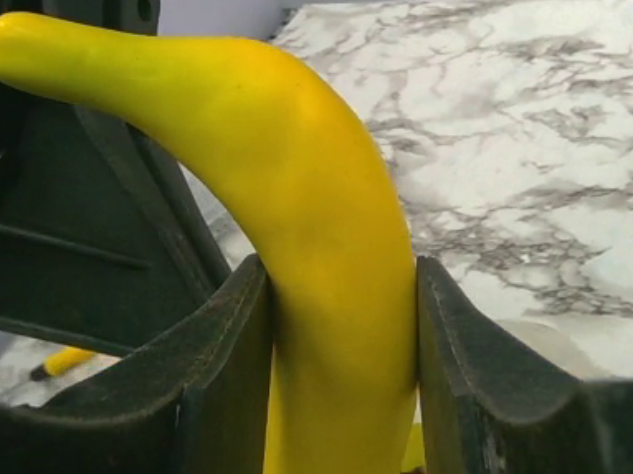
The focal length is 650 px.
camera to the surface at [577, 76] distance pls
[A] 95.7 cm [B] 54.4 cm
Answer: [B]
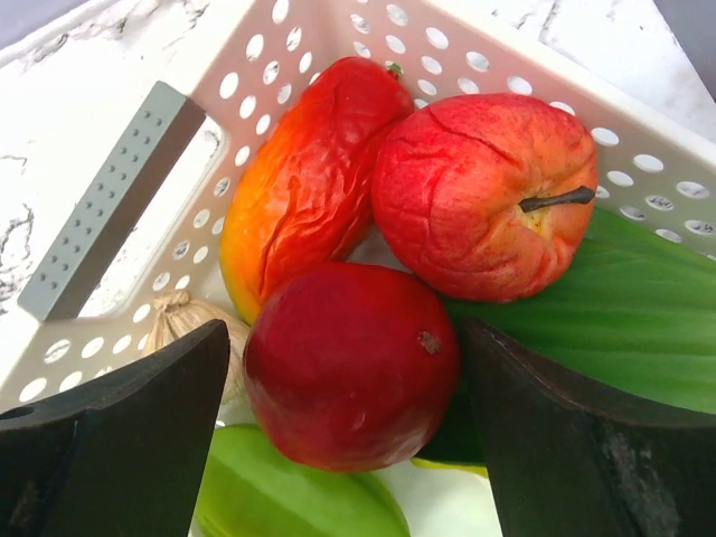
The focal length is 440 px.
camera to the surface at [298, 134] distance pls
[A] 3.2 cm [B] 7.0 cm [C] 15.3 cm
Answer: [C]
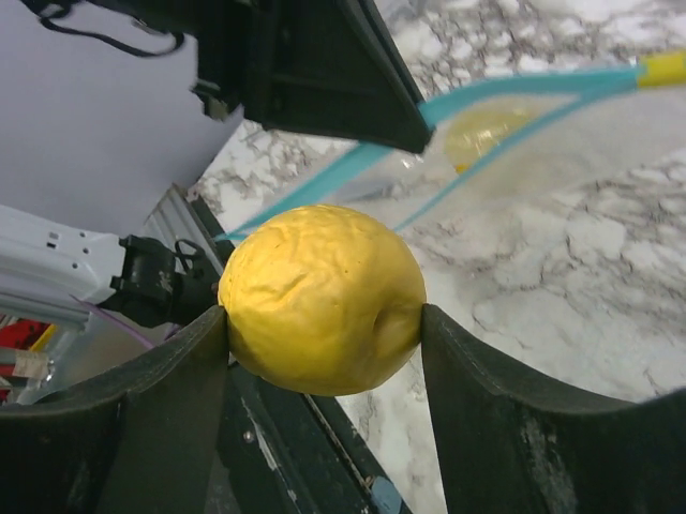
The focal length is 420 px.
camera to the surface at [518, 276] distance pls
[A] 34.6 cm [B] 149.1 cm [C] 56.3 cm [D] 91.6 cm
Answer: [A]
